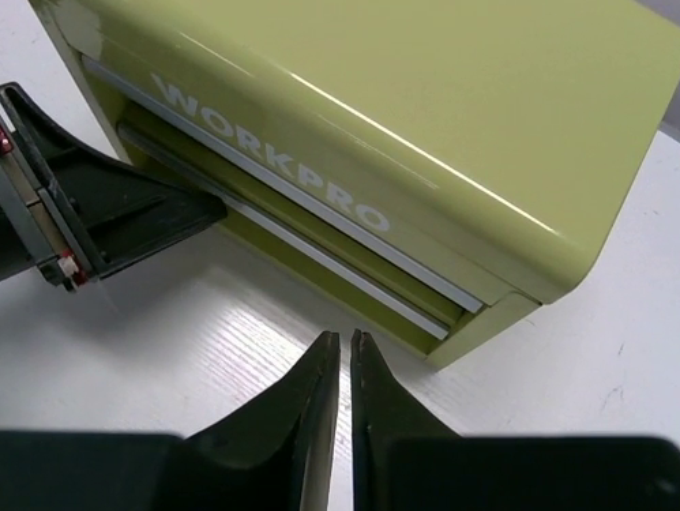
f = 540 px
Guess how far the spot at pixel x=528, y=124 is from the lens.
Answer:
It's 20.9 centimetres away.
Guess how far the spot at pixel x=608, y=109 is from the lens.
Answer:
It's 21.5 centimetres away.
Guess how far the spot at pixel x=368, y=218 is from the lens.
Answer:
It's 24.5 centimetres away.
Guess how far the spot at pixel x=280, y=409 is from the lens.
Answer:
It's 9.0 centimetres away.
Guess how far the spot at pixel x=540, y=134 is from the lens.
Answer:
It's 20.8 centimetres away.
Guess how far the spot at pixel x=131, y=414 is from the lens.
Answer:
It's 35.3 centimetres away.
